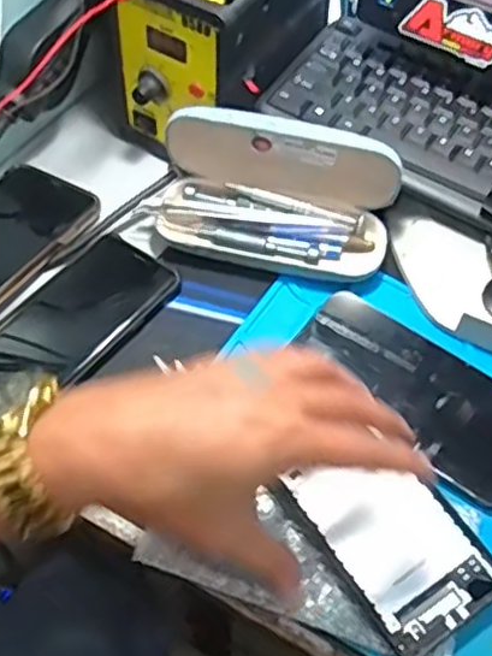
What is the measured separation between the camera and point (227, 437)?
31.7cm

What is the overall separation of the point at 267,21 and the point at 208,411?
31.5 centimetres

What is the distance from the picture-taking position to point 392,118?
536 millimetres

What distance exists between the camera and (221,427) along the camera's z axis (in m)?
0.319

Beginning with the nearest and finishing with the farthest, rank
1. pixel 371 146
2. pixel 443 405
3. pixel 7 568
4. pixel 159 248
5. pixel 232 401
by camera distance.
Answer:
pixel 232 401
pixel 371 146
pixel 159 248
pixel 443 405
pixel 7 568

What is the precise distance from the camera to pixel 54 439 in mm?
306

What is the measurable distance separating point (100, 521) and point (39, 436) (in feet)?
0.416

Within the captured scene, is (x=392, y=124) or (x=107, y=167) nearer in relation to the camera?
(x=392, y=124)

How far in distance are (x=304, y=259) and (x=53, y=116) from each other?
0.244 metres

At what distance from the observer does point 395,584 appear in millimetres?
388

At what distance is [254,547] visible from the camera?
326 millimetres

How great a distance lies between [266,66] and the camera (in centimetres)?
54.3

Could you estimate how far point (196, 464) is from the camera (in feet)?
1.028

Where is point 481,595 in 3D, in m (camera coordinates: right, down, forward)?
(0.125, 0.141, 0.387)

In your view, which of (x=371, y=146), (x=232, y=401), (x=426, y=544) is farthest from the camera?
(x=371, y=146)

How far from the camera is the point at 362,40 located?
58.4cm

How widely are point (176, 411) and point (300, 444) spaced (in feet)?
0.181

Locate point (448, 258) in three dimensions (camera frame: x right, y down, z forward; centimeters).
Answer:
(14.1, -4.8, 52.0)

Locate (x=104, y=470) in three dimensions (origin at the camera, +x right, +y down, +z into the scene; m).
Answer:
(-0.057, 0.058, 0.307)

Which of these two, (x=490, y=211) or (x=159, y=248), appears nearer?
(x=490, y=211)

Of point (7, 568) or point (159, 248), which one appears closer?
point (159, 248)

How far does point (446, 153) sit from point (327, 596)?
0.310 meters

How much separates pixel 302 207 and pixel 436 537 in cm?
24.5
